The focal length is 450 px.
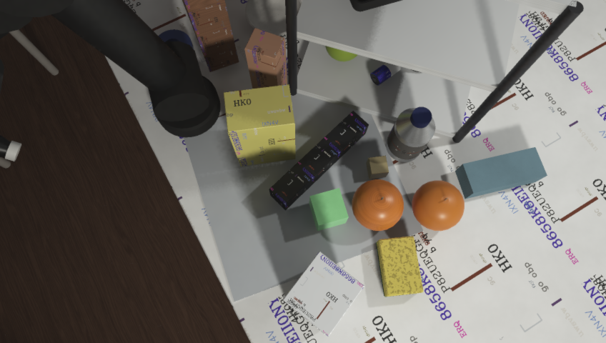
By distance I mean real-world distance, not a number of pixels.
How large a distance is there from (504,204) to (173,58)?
59.0 centimetres

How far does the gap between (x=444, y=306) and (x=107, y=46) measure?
24.34 inches

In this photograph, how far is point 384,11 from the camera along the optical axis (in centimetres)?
66.6

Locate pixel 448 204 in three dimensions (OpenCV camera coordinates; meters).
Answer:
(0.224, 0.051, 0.698)

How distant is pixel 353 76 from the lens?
0.829 meters

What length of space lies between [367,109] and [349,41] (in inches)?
7.29

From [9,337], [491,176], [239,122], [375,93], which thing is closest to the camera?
[239,122]

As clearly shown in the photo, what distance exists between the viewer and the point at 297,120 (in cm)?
81.8

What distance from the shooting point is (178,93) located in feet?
2.217

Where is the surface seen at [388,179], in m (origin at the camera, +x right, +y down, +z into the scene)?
(0.148, 0.013, 0.787)

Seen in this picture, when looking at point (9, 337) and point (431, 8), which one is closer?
point (431, 8)

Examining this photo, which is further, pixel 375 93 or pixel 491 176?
pixel 375 93

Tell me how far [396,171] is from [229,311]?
34.85 inches

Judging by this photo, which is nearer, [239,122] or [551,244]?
[239,122]

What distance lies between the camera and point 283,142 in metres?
0.711

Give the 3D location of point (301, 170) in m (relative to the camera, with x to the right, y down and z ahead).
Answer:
(-0.003, -0.002, 0.745)

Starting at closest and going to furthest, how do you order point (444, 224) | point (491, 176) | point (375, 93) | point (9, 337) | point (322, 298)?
point (322, 298) < point (444, 224) < point (491, 176) < point (375, 93) < point (9, 337)

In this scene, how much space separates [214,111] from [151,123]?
123 mm

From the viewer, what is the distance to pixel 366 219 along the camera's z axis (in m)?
0.705

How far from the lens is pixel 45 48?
67.87 inches

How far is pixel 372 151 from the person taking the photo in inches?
31.57

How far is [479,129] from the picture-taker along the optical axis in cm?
81.9

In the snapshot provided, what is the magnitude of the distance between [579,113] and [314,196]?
520 mm
